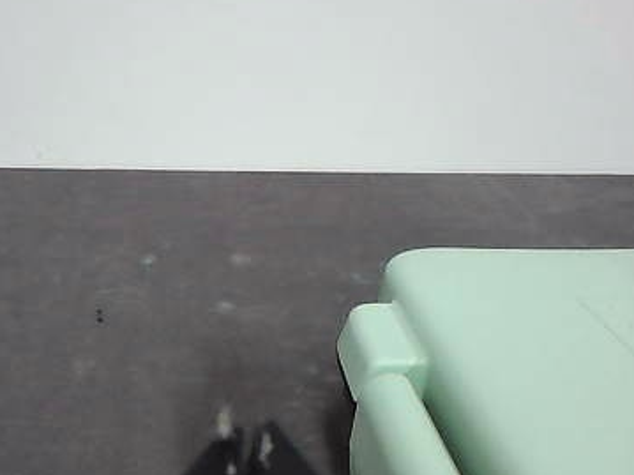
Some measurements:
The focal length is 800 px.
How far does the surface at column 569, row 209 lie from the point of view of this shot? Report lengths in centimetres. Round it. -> It's about 69 cm away.
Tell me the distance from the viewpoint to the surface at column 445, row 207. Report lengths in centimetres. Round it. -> It's about 68 cm away.
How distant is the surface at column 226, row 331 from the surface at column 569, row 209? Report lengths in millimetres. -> ~356 mm
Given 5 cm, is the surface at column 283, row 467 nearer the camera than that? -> no
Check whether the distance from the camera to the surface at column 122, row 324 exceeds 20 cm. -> yes
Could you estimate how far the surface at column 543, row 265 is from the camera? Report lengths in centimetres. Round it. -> 36 cm.
